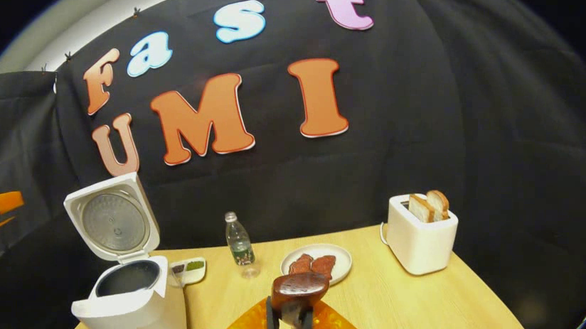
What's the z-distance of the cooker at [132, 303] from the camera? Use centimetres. 24.9
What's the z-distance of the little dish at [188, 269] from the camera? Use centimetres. 64.0
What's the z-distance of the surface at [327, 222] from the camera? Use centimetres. 80.2
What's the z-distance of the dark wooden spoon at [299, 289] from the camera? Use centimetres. 9.9
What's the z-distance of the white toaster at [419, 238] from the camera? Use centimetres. 42.2
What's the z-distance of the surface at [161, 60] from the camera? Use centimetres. 70.1
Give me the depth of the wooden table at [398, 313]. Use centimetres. 33.9
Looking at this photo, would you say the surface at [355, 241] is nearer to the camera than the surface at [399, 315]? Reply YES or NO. NO.
